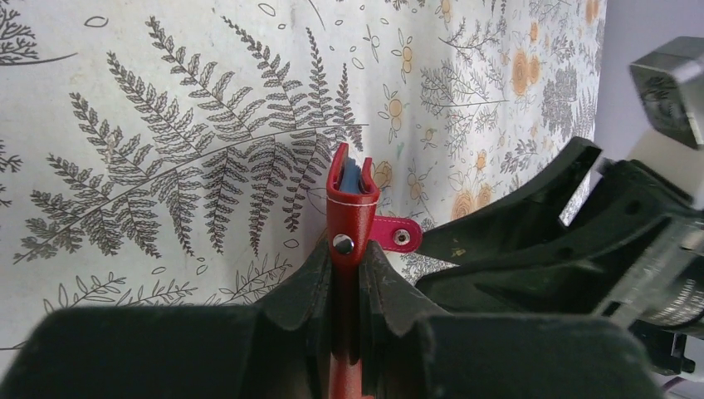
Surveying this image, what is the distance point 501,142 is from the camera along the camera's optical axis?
0.35m

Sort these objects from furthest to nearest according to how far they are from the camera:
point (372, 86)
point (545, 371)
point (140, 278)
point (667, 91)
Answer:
point (372, 86), point (667, 91), point (140, 278), point (545, 371)

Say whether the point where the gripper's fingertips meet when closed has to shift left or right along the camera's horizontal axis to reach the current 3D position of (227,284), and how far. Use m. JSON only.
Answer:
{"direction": "left", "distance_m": 0.054}

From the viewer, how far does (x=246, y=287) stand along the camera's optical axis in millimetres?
166

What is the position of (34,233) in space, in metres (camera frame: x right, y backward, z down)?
(-0.099, -0.110, 0.010)

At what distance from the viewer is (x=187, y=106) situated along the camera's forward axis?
138mm

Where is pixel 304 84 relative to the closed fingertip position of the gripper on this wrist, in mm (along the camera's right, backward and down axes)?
(-22, -27, -77)

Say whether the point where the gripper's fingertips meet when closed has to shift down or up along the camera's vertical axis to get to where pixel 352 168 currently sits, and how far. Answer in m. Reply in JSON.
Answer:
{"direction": "up", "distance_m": 0.032}

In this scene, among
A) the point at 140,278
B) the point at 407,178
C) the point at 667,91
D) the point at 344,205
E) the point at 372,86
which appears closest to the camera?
the point at 344,205

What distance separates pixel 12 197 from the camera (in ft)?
0.34

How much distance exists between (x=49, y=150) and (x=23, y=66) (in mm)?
24

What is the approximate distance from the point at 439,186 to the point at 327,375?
200 mm

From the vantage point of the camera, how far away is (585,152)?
7.89 inches

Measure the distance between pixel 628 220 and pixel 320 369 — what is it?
0.15 m

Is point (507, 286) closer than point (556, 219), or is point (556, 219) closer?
point (507, 286)

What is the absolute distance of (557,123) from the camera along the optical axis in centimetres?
47.3

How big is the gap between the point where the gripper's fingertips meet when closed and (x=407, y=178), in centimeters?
11.0

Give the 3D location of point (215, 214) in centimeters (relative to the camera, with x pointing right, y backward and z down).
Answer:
(-5.9, -15.1, 0.5)

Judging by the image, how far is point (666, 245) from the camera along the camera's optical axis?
146 millimetres

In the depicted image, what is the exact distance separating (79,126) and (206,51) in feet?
0.17

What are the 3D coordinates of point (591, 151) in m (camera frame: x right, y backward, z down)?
(0.134, -0.200, -0.029)

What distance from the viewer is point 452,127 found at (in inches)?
11.07

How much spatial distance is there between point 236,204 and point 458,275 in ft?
0.39

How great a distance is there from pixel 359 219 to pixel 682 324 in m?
0.19

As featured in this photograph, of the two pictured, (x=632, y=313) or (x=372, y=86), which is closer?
(x=632, y=313)

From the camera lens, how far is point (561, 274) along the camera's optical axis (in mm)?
170

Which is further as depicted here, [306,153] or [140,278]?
[306,153]
